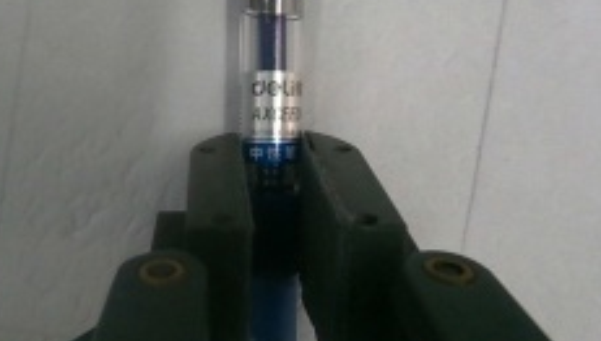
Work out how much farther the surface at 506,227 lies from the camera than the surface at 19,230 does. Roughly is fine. 21 millimetres.
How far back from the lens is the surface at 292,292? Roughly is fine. The depth is 94 millimetres.
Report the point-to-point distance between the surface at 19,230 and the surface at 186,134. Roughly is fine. Looks like 37 millimetres.
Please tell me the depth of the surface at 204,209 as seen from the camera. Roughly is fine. It's about 74 millimetres away.
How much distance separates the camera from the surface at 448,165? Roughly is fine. I'd say 120 millimetres.
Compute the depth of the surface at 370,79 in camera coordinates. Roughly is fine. 115 millimetres, roughly.
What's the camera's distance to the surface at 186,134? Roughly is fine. Looks like 108 millimetres.
